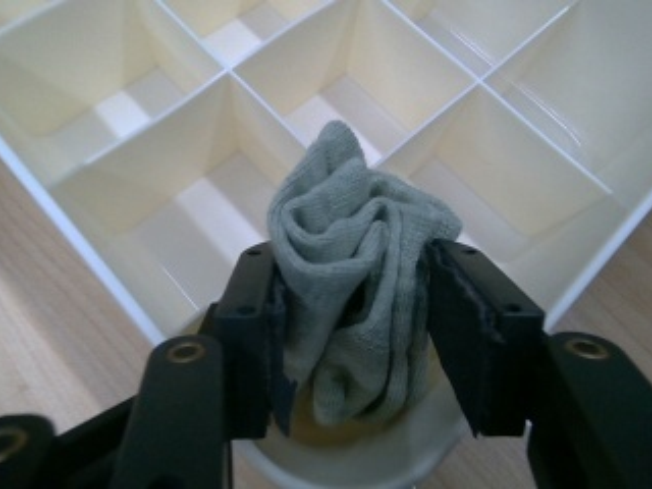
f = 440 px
(1) How far is it from the point at (512, 410) over to the point at (166, 149)?
[A] 6.1 centimeters [B] 13.1 centimeters [C] 28.1 centimeters
Solution: [B] 13.1 centimeters
(2) What's the camera's distance to the point at (245, 422)?
[A] 3.3 centimeters [B] 6.9 centimeters [C] 1.6 centimeters
Solution: [B] 6.9 centimeters
(3) Pick the farther one: the point at (512, 410) or the point at (166, 149).
[A] the point at (512, 410) [B] the point at (166, 149)
Solution: [B] the point at (166, 149)
(4) The point at (463, 88): less than 30 centimeters from camera?
[A] Yes [B] No
Solution: [A] Yes
(5) What depth would a depth sensor at the camera report for the point at (94, 204)?
[A] 80.8 centimeters [B] 45.6 centimeters [C] 25.8 centimeters [D] 14.6 centimeters
Solution: [D] 14.6 centimeters
(6) What's the camera depth reading for the point at (422, 157)?
[A] 18.1 centimeters [B] 30.7 centimeters [C] 10.7 centimeters [D] 6.3 centimeters
Solution: [A] 18.1 centimeters
(7) the depth at the point at (174, 180)?
[A] 16.9 centimeters [B] 81.7 centimeters [C] 48.3 centimeters [D] 28.5 centimeters
Solution: [A] 16.9 centimeters
